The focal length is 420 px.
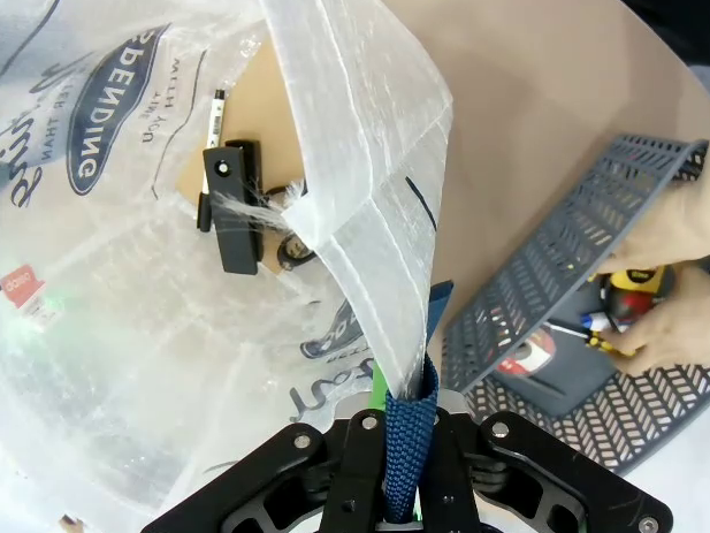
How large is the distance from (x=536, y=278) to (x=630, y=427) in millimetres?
228

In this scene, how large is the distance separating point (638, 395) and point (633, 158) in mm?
268

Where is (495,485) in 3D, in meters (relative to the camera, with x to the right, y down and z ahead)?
(0.037, 0.057, 0.095)

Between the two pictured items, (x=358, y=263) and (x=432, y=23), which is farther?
(x=432, y=23)

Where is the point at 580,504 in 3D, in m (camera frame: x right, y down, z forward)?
(0.047, 0.049, 0.068)

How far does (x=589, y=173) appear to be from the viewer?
330 mm

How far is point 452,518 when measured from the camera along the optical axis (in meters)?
0.068

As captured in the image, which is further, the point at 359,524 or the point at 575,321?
the point at 575,321

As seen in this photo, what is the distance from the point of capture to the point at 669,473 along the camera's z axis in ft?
1.411

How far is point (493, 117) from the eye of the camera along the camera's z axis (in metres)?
0.340

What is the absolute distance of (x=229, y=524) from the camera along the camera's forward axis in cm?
7.2

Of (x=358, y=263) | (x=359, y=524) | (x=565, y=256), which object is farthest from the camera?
(x=565, y=256)

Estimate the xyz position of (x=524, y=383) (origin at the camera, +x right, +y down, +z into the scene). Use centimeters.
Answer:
(18.7, 12.9, 42.6)

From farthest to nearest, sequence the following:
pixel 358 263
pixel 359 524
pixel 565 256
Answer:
pixel 565 256 → pixel 358 263 → pixel 359 524

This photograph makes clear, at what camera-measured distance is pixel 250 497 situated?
7.8cm

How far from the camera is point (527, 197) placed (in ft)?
1.172

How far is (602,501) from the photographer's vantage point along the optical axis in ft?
0.216

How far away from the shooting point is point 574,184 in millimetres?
344

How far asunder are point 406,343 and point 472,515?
0.049 m

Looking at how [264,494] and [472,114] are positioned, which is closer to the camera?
[264,494]

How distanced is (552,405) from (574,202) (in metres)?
0.243

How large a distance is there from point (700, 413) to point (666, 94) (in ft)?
1.023

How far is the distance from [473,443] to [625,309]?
34.1 cm
